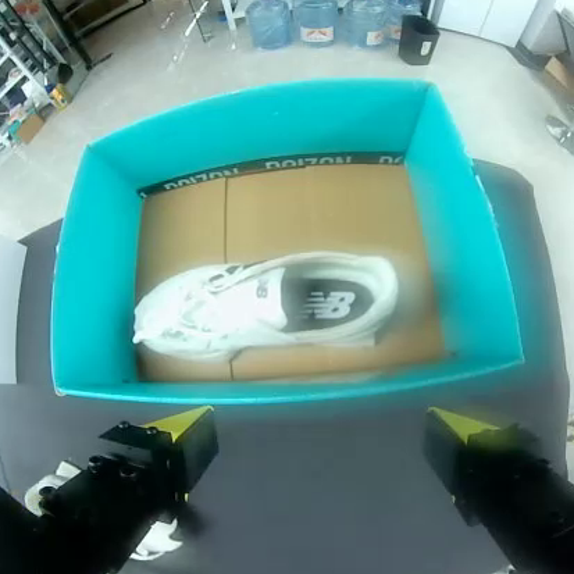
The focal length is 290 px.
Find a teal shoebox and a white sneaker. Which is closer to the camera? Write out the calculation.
Teal shoebox: pixel (375, 121), depth ≈ 28.6 cm
White sneaker: pixel (211, 313), depth ≈ 24.9 cm
Compare the depths: 24.9 < 28.6
Answer: white sneaker
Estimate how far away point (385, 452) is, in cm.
31.7
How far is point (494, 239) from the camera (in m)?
0.200
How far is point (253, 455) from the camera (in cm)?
31.9
